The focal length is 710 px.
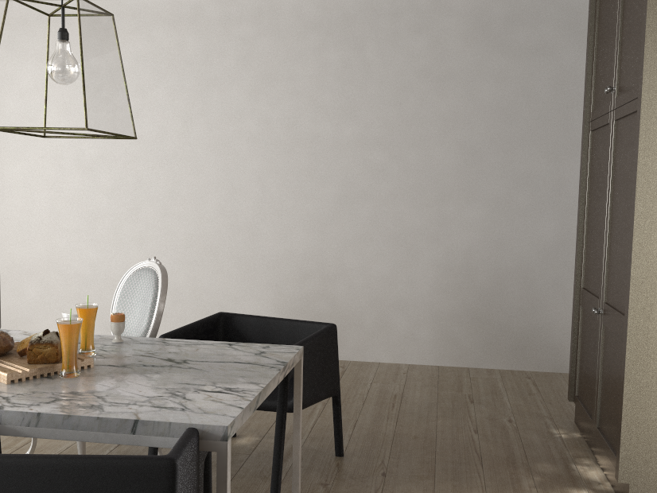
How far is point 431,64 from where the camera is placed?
4.50 m

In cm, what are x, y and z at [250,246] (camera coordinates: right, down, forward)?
(-53, 0, 478)

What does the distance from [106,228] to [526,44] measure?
120 inches

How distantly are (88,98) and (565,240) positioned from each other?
3331 mm

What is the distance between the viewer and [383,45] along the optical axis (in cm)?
454

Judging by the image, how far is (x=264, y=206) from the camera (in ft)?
15.5

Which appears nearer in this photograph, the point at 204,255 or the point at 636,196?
the point at 636,196

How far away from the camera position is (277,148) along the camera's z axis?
15.4 ft

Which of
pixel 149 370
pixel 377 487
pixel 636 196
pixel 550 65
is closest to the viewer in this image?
pixel 149 370

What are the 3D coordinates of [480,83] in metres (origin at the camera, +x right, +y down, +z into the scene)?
(0.96, -1.03, 4.45)

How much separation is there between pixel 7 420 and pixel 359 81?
3.38 metres

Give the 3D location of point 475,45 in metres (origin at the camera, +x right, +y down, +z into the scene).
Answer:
(0.93, -1.27, 4.45)

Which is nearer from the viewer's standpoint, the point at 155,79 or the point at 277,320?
the point at 277,320

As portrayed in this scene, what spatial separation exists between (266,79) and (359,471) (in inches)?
109

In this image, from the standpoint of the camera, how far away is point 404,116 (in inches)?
179

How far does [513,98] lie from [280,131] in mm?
1516

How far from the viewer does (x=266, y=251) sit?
476 cm

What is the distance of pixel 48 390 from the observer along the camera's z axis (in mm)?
1875

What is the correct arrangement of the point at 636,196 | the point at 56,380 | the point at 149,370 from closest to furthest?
the point at 56,380, the point at 149,370, the point at 636,196

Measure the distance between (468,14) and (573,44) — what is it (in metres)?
0.68

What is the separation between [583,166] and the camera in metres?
3.38

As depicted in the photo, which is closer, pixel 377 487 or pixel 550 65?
pixel 377 487

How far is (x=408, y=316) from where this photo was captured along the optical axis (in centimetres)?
463
